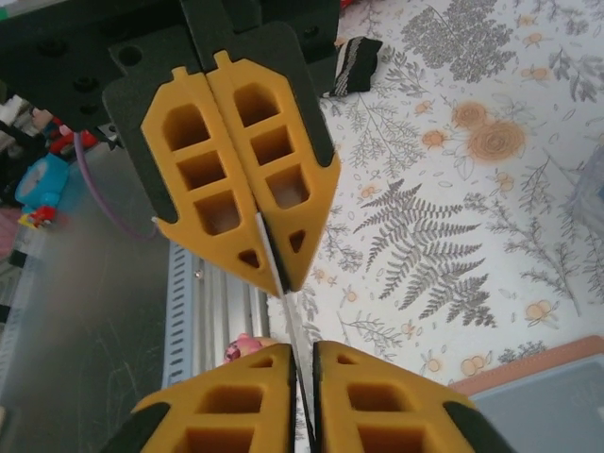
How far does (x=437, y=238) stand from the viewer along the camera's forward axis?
31.8cm

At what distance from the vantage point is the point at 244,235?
0.323 feet

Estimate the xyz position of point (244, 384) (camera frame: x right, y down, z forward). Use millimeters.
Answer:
(-11, 30, 71)

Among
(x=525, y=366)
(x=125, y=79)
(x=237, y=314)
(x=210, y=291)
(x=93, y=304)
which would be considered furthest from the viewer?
(x=93, y=304)

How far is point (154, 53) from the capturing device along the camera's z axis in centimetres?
9.4

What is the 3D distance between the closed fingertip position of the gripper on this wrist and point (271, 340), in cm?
26.3

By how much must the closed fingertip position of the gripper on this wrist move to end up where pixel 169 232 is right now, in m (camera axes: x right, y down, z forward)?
(-0.035, -0.032, 0.002)

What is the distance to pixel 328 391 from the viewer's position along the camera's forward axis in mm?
67

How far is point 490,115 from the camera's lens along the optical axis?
0.345 meters

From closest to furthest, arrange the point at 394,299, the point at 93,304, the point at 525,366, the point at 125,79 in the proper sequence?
the point at 125,79 → the point at 525,366 → the point at 394,299 → the point at 93,304

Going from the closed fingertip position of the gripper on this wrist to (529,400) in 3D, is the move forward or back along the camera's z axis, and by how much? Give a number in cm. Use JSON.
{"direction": "forward", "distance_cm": 13.8}

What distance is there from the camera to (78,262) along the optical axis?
59.4cm

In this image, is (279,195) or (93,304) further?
(93,304)

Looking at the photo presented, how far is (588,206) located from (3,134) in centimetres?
136.4

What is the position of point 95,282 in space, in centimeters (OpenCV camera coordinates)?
(-30.6, 8.4, 54.6)

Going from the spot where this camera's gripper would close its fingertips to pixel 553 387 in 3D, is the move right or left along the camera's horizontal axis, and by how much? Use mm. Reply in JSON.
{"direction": "right", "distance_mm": 155}

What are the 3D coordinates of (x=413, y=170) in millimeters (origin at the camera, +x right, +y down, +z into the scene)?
(107, -54, 360)

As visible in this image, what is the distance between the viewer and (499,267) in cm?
28.2

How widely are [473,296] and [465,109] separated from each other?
188 millimetres

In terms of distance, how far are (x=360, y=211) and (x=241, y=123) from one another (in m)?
0.285

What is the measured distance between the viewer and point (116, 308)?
495 millimetres

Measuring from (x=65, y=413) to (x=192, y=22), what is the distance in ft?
1.731

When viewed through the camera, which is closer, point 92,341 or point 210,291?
point 210,291

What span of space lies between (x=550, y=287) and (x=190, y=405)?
0.277 metres

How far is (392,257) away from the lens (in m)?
0.331

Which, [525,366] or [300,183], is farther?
[525,366]

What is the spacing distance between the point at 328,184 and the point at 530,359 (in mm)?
226
